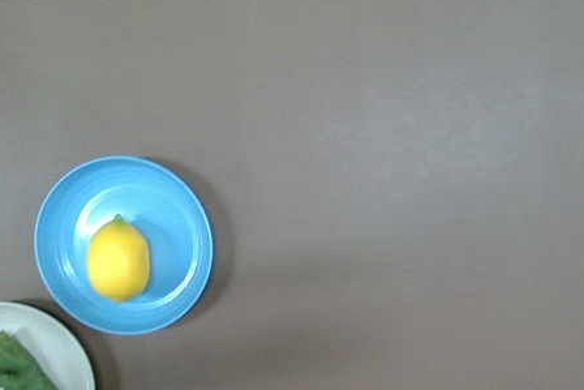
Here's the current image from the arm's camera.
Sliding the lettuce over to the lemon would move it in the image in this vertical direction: up.
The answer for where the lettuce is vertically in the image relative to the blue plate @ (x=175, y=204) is down.
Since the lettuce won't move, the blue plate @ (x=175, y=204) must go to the left in the image to meet it.
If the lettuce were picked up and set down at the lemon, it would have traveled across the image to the right.
